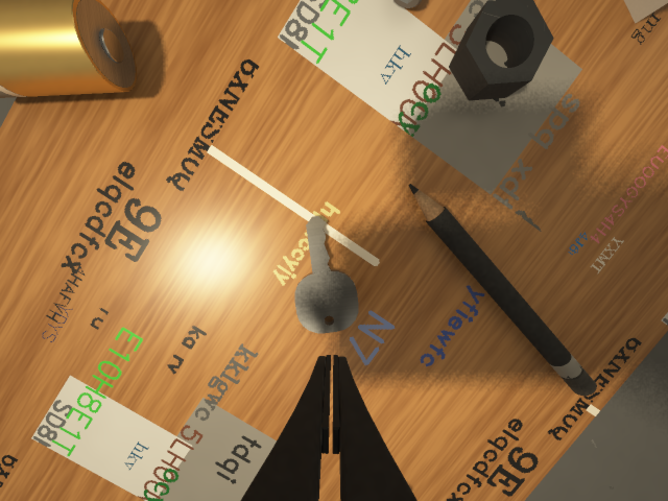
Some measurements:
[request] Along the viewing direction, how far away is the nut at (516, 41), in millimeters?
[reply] around 99 millimeters
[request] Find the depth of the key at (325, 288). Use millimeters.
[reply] around 111 millimeters
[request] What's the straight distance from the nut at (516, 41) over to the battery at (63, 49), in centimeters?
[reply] around 15 centimeters
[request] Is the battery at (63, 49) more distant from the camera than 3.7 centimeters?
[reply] yes
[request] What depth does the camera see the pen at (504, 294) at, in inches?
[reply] around 4 inches
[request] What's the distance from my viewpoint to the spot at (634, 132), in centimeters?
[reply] around 11 centimeters
